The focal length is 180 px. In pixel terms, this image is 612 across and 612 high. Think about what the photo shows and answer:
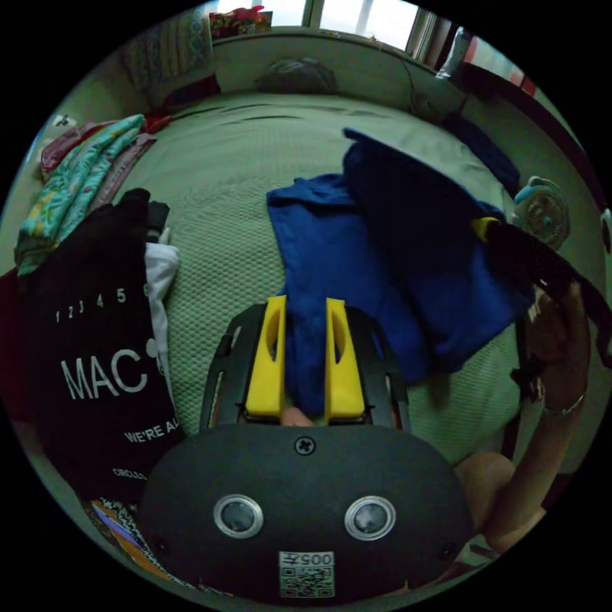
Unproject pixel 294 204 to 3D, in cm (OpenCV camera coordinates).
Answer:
(-2.0, -14.8, 22.4)

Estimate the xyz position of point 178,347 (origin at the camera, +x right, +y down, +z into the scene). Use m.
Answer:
(-0.148, 0.041, 0.170)

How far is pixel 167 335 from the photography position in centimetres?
17.1

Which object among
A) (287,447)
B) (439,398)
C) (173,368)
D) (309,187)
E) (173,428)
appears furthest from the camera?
(309,187)

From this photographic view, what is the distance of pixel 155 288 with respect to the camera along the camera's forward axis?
0.15m

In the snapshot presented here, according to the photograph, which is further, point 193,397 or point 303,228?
point 303,228

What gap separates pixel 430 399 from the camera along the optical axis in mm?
193

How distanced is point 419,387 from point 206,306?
0.28 meters

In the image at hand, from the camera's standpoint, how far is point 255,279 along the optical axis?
199 millimetres

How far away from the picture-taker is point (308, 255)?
0.673 ft

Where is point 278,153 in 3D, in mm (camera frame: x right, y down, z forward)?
(-61, -315, 274)

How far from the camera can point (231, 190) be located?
23.4 centimetres

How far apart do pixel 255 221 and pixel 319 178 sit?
0.437ft

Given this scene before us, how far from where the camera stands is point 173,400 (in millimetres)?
148

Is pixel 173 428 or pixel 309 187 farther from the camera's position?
pixel 309 187

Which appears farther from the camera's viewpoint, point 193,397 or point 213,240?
point 213,240

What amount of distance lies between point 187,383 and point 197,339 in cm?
5.1

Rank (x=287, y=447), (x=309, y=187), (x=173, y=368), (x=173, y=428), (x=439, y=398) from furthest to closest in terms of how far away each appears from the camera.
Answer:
(x=309, y=187) → (x=439, y=398) → (x=173, y=368) → (x=173, y=428) → (x=287, y=447)

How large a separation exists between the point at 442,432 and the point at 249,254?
36.3 cm

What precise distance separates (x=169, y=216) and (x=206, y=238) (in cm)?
10.9

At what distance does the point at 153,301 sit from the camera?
0.472ft

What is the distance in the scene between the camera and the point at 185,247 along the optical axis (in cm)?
20.0

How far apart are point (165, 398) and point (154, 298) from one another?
0.10m
